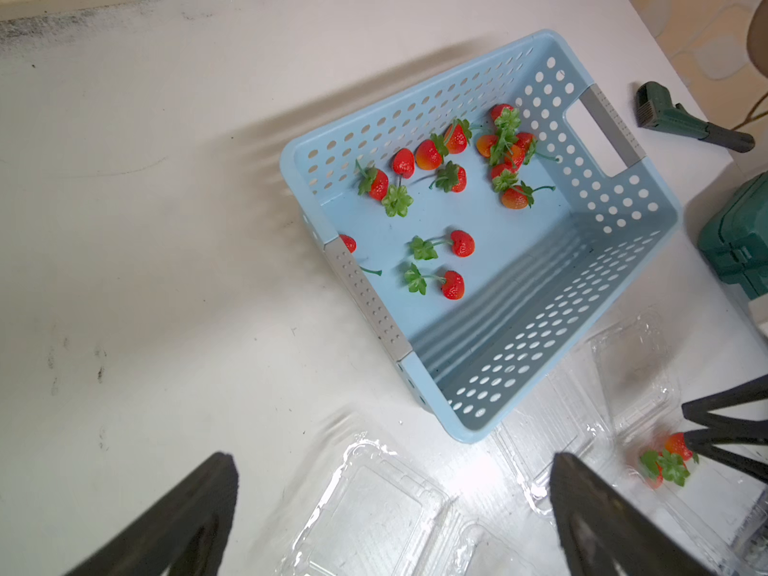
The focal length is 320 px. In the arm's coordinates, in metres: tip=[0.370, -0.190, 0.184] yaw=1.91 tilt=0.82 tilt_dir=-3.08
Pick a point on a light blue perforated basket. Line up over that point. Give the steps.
Light blue perforated basket: at (559, 257)
Spot straight below the gripper: (333, 423)
Offset right in the image ≈ 0.231 m
Offset up in the image ≈ 0.152 m
Image right, in the arm's axes = (cos(yaw), sin(yaw)) = (cos(1.91), sin(1.91)) = (-0.333, 0.943)
Image up, in the arm's axes = (-sin(yaw), cos(yaw)) = (-0.943, -0.333)
Move = offset right × image right + offset up × image up = 0.231 × (-0.333, 0.943) + 0.152 × (-0.943, -0.333) = (-0.220, 0.167) m
New position = tip + move = (0.370, -0.190) + (-0.220, 0.167) = (0.150, -0.023) m
Length of the move = √((-0.220)² + 0.167²) = 0.276 m
Lined up before moving (within 0.02 m)? 0.276 ≥ 0.02, so no
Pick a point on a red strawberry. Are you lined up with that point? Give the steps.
Red strawberry: at (463, 243)
Spot straight below the gripper: (333, 423)
Offset right in the image ≈ 0.110 m
Offset up in the image ≈ 0.147 m
Image right, in the arm's axes = (cos(yaw), sin(yaw)) = (cos(1.91), sin(1.91)) = (-0.333, 0.943)
Image up, in the arm's axes = (-sin(yaw), cos(yaw)) = (-0.943, -0.333)
Move = offset right × image right + offset up × image up = 0.110 × (-0.333, 0.943) + 0.147 × (-0.943, -0.333) = (-0.175, 0.055) m
New position = tip + move = (0.370, -0.190) + (-0.175, 0.055) = (0.195, -0.135) m
Length of the move = √((-0.175)² + 0.055²) = 0.183 m
Lined up (within 0.02 m)? 0.183 ≥ 0.02, so no
